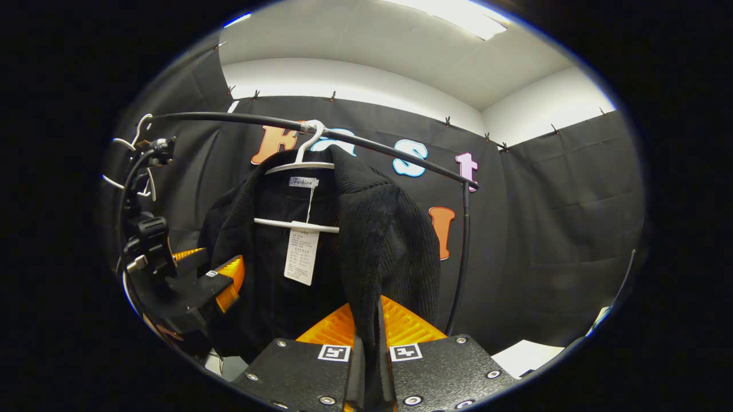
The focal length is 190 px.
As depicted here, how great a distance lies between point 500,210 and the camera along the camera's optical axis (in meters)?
1.02

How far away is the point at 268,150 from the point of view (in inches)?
32.05

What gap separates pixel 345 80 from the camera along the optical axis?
58.87 inches

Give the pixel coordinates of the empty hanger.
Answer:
(138,138)

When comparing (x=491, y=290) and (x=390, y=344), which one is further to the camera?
(x=491, y=290)

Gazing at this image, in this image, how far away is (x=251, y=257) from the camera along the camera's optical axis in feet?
0.78

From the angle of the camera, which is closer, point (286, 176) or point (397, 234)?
point (397, 234)

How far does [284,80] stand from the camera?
1.28m

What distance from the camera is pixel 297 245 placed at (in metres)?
0.25

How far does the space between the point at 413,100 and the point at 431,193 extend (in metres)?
1.46

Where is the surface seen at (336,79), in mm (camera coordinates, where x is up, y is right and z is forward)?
(1604, -336, 1473)

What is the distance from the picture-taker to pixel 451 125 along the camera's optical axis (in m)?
1.09

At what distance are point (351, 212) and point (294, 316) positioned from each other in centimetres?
23.4

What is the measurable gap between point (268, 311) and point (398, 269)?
0.24 m

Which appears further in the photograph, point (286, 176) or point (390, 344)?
point (286, 176)

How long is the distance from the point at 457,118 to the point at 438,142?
1.22m

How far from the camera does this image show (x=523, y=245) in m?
0.89

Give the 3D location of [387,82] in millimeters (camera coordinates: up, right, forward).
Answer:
(1680, 236, 1617)
